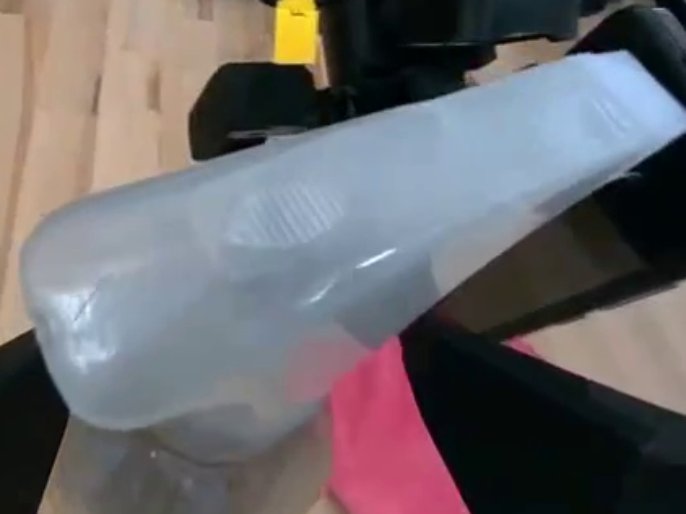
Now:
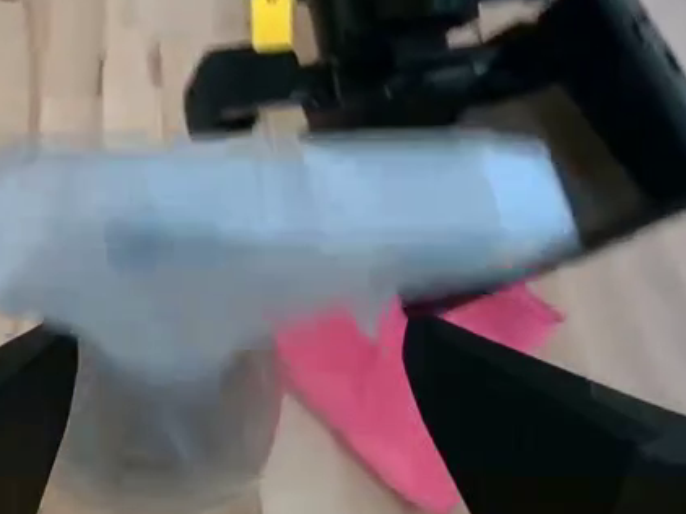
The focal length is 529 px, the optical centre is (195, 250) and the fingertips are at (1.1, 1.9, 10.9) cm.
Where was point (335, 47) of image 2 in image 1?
[349, 78]
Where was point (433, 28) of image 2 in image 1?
[451, 68]
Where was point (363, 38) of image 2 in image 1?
[380, 68]
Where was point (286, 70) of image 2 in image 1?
[305, 91]
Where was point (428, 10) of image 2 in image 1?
[457, 37]
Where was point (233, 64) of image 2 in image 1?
[249, 79]
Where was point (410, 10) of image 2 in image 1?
[436, 38]
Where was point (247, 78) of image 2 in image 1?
[262, 97]
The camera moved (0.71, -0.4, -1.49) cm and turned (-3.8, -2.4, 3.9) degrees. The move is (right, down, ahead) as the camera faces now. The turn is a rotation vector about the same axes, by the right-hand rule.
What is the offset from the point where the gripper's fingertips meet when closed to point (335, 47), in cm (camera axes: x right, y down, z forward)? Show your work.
In image 1: (349, 78)
Lens distortion: small
Corrected for the turn = (349, 78) rotated by (3.8, 2.4, -3.9) degrees = (364, 24)
Parallax in x = 364 - 335 = 29 px
Pixels from centre = 364 - 195 = 169 px
Depth = (focal length * move right - pixels from centre * move ahead) / parallax = (529 * 0.71 - 169 * (-1.49)) / 29 = (375.59 - (-251.81)) / 29 = 627.4 / 29 = 21.6 cm
Right of the camera = (x - centre x) * depth / focal length = (335 - 195) * 21.6 / 529 = 5.7 cm
Down from the camera = (y - centre y) * depth / focal length = (47 - 250) * 21.6 / 529 = -8.3 cm
Offset = (right, down, depth) - fingertips = (5.7, -8.3, 21.6) - (1.1, 1.9, 10.9) = (4.6, -10.2, 10.7) cm
Is that point where the fingertips would close? no
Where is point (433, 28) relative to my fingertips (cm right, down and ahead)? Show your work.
In image 1: (451, 68)
Lens distortion: small
Corrected for the turn = (451, 68) rotated by (3.8, 2.4, -3.9) degrees = (471, 5)
Parallax in x = 471 - 433 = 38 px
Pixels from centre = 471 - 195 = 276 px
Depth = (focal length * move right - pixels from centre * move ahead) / parallax = (529 * 0.71 - 276 * (-1.49)) / 38 = (375.59 - (-411.24)) / 38 = 786.83 / 38 = 20.7 cm
Right of the camera = (x - centre x) * depth / focal length = (433 - 195) * 20.7 / 529 = 9.3 cm
Down from the camera = (y - centre y) * depth / focal length = (28 - 250) * 20.7 / 529 = -8.7 cm
Offset = (right, down, depth) - fingertips = (9.3, -8.7, 20.7) - (1.1, 1.9, 10.9) = (8.2, -10.6, 9.8) cm
Is that point where the fingertips would close? no
